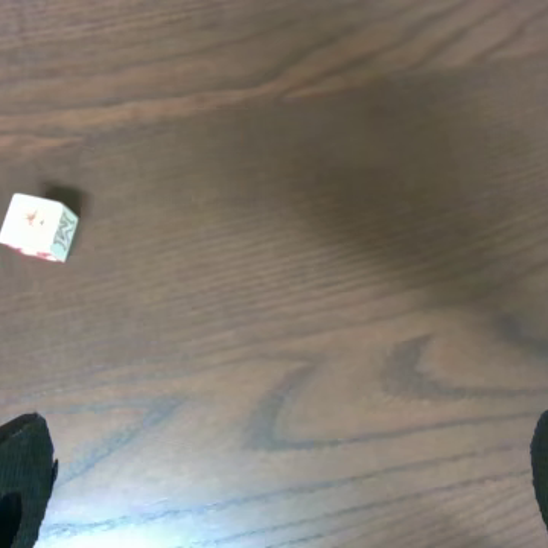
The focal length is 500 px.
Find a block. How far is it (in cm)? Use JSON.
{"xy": [40, 223], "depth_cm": 28.4}
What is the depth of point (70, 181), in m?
0.32
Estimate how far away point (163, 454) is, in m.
0.29
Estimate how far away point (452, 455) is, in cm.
30.3
